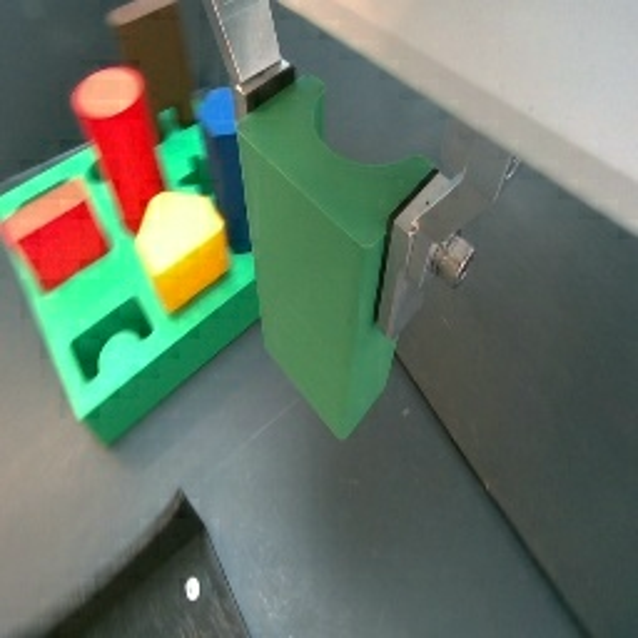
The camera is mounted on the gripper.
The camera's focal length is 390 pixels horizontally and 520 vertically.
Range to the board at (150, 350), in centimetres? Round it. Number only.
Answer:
32
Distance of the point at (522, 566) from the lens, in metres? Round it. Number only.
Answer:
0.31
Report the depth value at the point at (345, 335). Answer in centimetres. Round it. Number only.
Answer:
14
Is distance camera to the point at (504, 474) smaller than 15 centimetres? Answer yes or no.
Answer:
no
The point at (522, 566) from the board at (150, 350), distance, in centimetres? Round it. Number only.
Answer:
33
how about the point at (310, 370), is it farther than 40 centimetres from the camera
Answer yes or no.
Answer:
no
